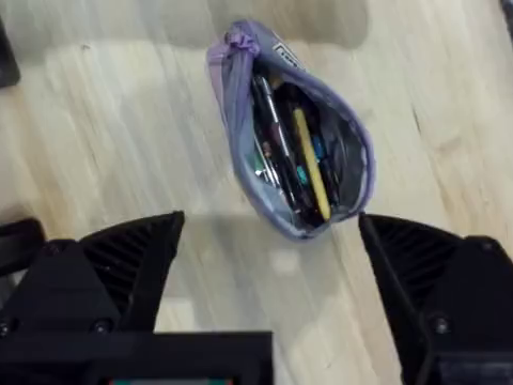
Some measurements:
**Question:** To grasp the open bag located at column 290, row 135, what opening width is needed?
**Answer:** 10.2 centimetres.

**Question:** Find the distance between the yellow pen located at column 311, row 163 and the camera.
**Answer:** 38.2 centimetres.

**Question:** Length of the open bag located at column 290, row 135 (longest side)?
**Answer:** 21.0 centimetres.

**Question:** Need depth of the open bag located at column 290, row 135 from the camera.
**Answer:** 38.4 centimetres.

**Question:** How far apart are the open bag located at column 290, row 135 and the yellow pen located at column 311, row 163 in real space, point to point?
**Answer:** 3.4 centimetres.

